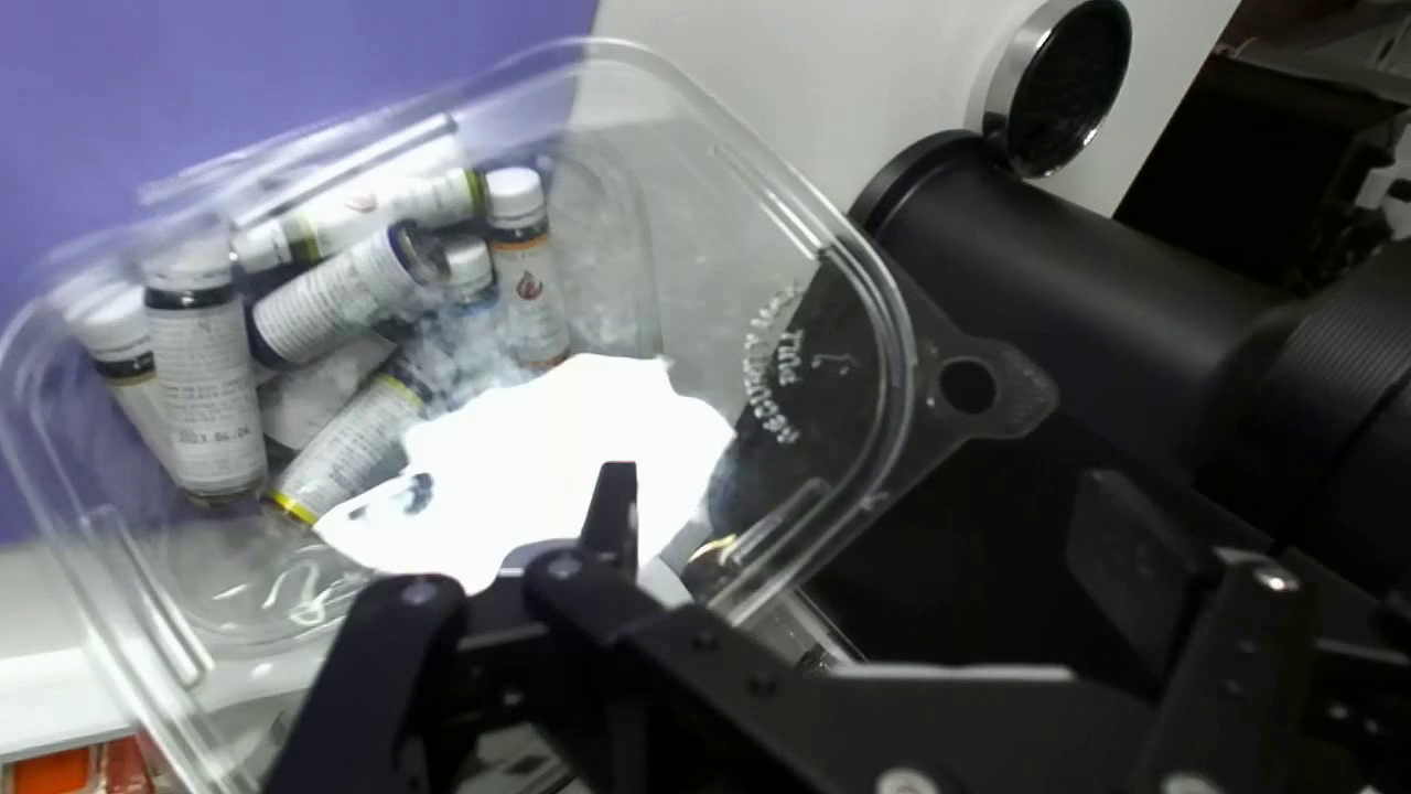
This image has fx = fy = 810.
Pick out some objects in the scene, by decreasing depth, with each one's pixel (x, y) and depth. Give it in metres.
1. round black metal cap: [1052, 89]; 0.410 m
2. black cylinder: [1156, 349]; 0.325 m
3. small glass bottle: [523, 254]; 0.291 m
4. small glass bottle: [358, 449]; 0.279 m
5. small glass bottle: [305, 319]; 0.248 m
6. small glass bottle: [316, 231]; 0.246 m
7. small glass bottle: [111, 322]; 0.230 m
8. small glass bottle: [195, 312]; 0.227 m

